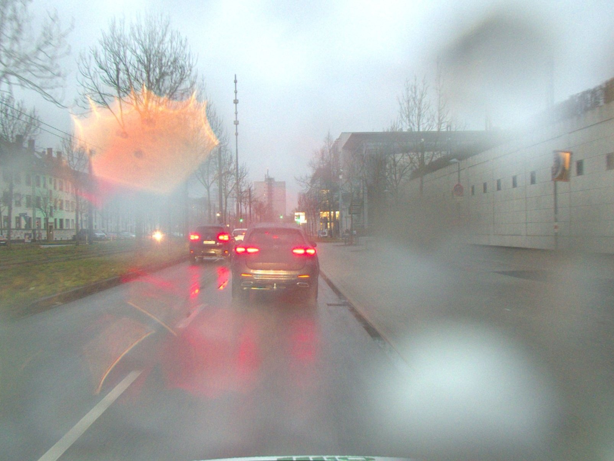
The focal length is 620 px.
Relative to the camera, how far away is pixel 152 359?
23.3 ft

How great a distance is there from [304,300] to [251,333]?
1.22 m

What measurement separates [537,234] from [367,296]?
63.7 ft

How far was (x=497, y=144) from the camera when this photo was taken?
3668cm

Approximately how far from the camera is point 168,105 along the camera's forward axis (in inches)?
1053

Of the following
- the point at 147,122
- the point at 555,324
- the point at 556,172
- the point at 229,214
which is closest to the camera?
the point at 555,324

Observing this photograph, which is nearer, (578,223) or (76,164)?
(578,223)

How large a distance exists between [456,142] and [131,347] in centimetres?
2637

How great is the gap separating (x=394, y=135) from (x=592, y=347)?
1910 cm

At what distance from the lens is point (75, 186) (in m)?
50.9

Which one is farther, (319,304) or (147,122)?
(147,122)

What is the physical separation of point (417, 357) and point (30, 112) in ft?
125

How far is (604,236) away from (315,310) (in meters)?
16.4

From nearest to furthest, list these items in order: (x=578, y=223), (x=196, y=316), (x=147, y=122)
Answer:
(x=196, y=316)
(x=147, y=122)
(x=578, y=223)

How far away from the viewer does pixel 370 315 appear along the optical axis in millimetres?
10970

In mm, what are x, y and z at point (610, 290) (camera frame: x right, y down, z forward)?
(6059, 1144, 12506)

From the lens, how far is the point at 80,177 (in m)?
51.3

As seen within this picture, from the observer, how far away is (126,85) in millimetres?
22833

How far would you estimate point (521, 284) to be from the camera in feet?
47.8

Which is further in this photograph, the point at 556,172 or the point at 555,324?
the point at 556,172

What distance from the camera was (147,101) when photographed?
24.9 m

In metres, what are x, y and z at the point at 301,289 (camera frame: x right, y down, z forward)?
(-0.11, 1.13, 12.36)

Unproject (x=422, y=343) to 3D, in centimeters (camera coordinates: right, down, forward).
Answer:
(149, 139, 805)
